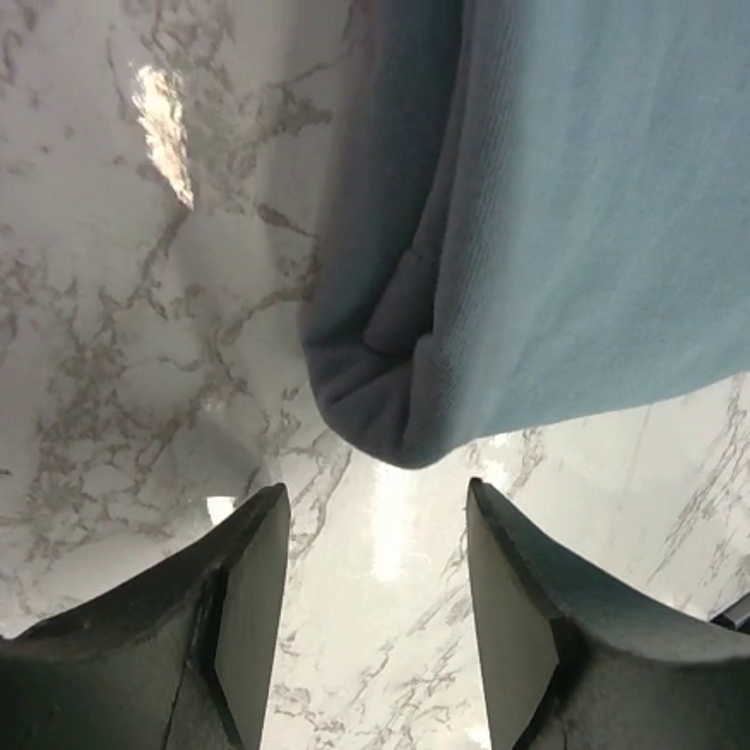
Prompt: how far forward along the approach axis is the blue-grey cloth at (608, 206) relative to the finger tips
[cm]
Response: 2.6 cm

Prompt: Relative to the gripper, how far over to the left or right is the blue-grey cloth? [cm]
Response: 4.3 cm right

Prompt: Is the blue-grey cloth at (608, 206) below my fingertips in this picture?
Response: no

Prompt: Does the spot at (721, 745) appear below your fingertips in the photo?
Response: yes

